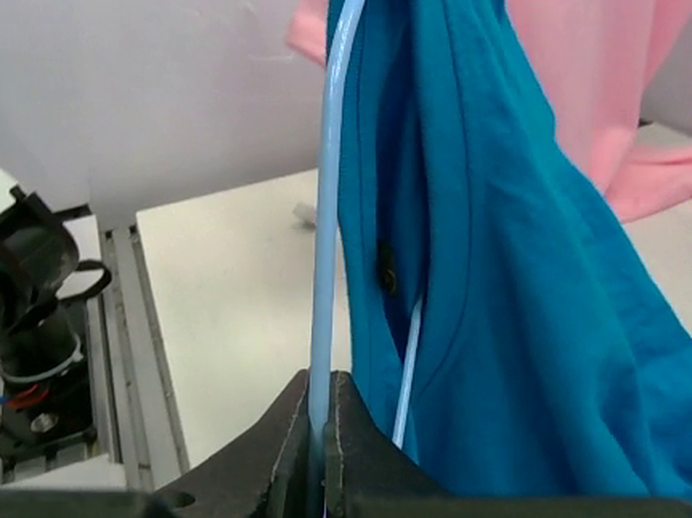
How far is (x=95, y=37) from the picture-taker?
719 millimetres

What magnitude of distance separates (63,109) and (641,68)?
0.62 m

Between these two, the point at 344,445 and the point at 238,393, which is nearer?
the point at 344,445

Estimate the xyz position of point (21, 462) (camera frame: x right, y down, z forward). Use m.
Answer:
(-0.238, 0.149, 0.448)

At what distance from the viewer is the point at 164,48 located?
75.2cm

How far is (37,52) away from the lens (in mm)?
704

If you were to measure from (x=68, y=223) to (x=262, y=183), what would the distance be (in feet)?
0.81

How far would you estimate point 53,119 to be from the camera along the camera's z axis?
29.12 inches

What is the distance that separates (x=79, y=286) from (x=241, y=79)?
337 millimetres

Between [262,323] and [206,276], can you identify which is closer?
[262,323]

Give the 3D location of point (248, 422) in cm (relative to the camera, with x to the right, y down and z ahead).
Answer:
(-7.3, 12.2, 46.1)

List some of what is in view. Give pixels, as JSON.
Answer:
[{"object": "hanger", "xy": [323, 210]}]

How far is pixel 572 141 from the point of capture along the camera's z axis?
1.893ft

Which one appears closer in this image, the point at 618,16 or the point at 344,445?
the point at 344,445

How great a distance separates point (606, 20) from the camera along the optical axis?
570 mm

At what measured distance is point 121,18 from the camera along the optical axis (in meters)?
0.72

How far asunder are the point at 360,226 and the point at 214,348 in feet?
1.32

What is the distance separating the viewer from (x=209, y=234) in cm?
72.7
